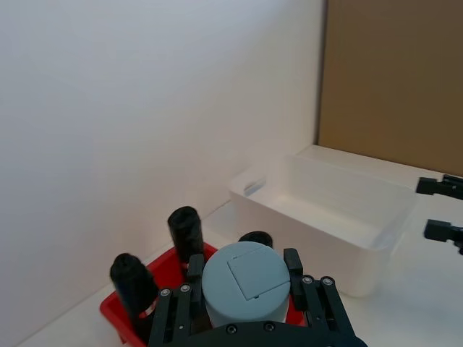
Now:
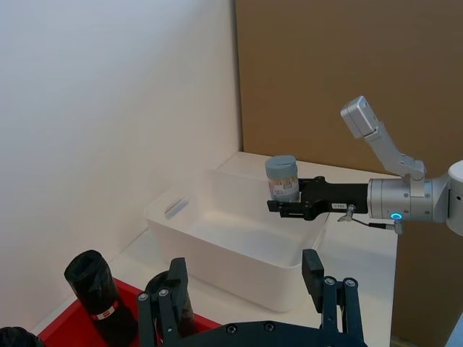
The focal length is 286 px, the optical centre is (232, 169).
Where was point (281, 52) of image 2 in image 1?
[371, 44]
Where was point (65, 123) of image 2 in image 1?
[171, 98]
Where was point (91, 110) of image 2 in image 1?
[192, 89]
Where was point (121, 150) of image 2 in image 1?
[211, 127]
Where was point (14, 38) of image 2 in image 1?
[144, 21]
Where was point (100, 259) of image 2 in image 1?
[195, 215]
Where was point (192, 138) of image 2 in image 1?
[272, 125]
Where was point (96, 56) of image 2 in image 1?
[201, 40]
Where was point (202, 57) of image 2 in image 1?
[290, 47]
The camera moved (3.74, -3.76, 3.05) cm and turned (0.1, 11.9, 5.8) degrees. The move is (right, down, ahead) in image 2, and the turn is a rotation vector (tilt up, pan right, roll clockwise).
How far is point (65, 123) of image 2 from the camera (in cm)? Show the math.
Same point in image 1: (171, 98)
Lens distortion: small
Without the rotation = (171, 98) rotated by (-0.1, -11.9, -5.8) degrees = (98, 104)
Shift in x = 98 - 65 = 33 px
Pixels from centre = 98 - 232 = -134 px
Depth = (focal length × move right - pixels from centre × move ahead) / shift = (286 × 3.74 - (-134) × 3.05) / 33 = (1069.64 - (-408.7)) / 33 = 1478.34 / 33 = 44.8 cm
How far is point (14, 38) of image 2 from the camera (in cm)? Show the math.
Same point in image 1: (144, 21)
Lens distortion: small
Without the rotation = (144, 21) rotated by (-0.1, -11.9, -5.8) degrees = (57, 21)
Shift in x = 57 - 14 = 43 px
Pixels from centre = 57 - 232 = -175 px
Depth = (focal length × move right - pixels from centre × move ahead) / shift = (286 × 3.74 - (-175) × 3.05) / 43 = (1069.64 - (-533.75)) / 43 = 1603.39 / 43 = 37.3 cm
